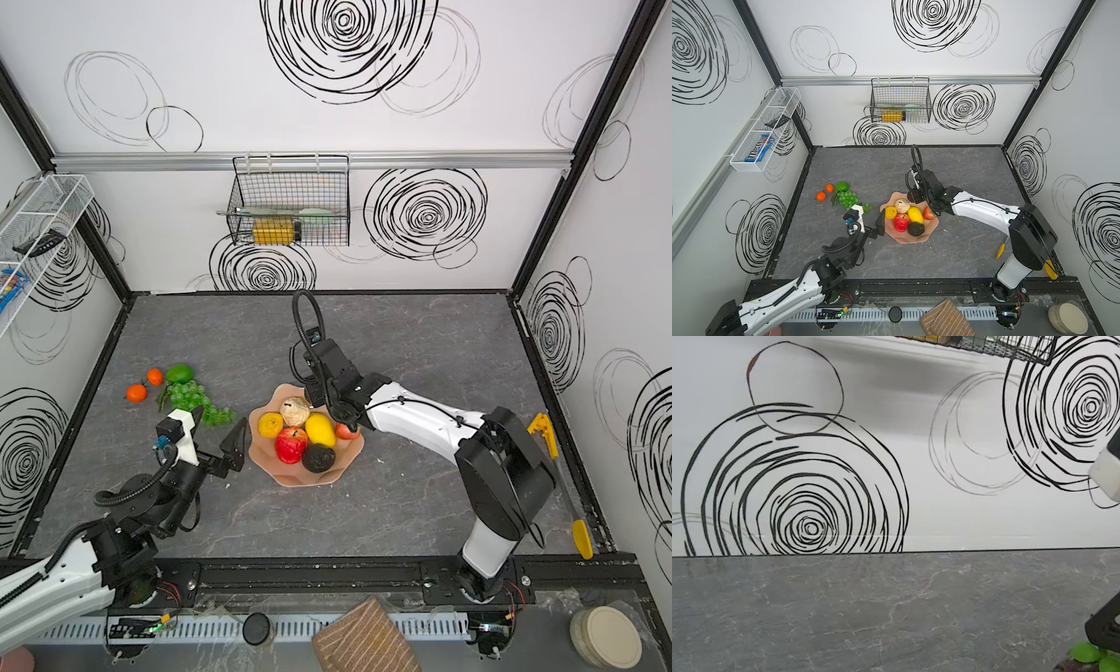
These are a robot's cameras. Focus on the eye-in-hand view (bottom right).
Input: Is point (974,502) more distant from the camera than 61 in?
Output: No.
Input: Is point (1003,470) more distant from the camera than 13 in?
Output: Yes.
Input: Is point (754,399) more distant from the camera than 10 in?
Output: Yes.
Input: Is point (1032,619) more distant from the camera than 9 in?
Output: Yes.
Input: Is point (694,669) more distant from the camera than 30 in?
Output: No.
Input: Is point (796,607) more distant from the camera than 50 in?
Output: No.
